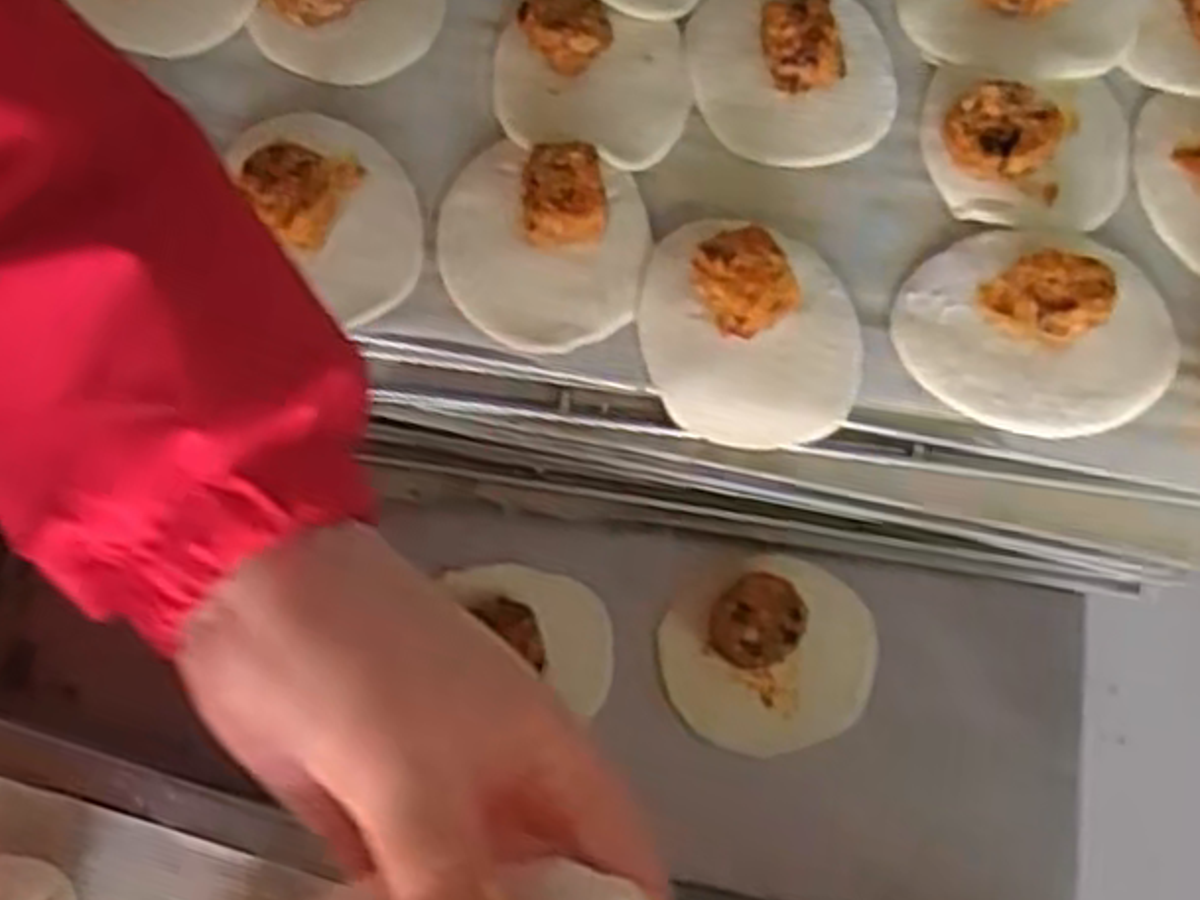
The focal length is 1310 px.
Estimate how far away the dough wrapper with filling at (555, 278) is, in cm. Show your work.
Edges: (435, 245), (651, 245)
Physical size ≈ 9.0 cm
Apparent size = 651 - 435 = 216 px
Depth = focal length × physical size / apparent size = 1310 × 9.0 / 216 = 54.6 cm
